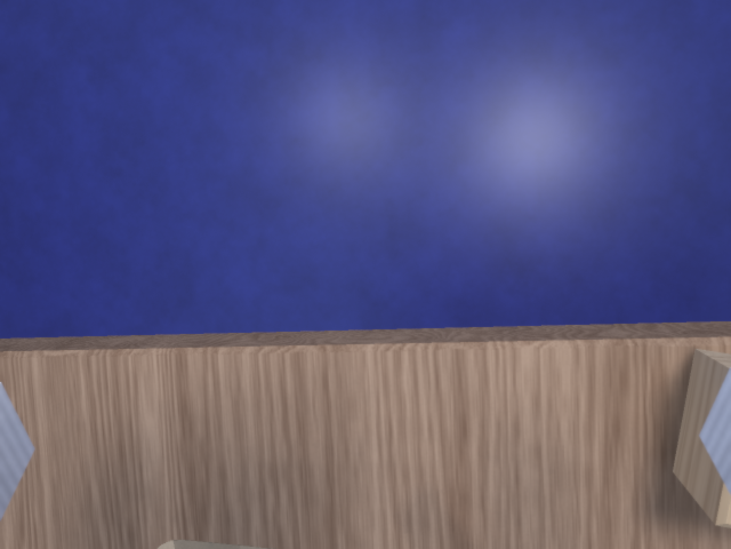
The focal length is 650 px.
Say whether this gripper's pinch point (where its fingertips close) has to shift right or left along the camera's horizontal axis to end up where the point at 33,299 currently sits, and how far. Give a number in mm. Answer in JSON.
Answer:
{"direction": "left", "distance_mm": 546}

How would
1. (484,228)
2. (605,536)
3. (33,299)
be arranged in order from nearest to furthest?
(605,536)
(484,228)
(33,299)

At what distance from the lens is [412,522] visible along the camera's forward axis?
19.1cm

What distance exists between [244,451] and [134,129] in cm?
92.1

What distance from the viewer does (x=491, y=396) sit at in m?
0.184

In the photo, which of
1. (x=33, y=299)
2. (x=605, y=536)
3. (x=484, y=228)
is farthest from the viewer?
(x=33, y=299)

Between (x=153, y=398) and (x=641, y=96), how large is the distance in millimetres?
867

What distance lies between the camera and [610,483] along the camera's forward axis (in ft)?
0.592

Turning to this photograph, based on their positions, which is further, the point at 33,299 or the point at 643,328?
the point at 33,299

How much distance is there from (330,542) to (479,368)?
7.0cm

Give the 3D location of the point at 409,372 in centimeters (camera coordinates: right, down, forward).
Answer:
(1.3, 2.8, 18.7)

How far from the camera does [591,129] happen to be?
2.964 feet

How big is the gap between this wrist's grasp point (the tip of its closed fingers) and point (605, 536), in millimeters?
121

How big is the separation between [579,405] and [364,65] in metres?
0.841

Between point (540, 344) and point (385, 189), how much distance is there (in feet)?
2.588

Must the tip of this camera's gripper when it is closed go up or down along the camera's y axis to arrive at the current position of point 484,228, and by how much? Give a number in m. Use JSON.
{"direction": "up", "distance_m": 0.087}

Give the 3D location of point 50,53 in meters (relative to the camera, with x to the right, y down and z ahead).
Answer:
(-0.498, -0.350, 1.024)

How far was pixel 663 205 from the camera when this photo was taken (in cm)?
89.6

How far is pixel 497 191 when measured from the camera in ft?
3.054

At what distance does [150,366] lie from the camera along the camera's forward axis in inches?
7.88

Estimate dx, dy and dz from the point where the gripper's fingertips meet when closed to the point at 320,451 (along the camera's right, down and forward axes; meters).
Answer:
(-0.014, 0.033, 0.097)

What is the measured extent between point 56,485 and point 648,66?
90.4 cm

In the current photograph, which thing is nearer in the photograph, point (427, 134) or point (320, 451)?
point (320, 451)

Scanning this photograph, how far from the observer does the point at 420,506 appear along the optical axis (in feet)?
0.623

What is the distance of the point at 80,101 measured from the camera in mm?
1023

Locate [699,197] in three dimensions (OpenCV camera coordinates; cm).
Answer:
(45.8, -10.6, 88.8)
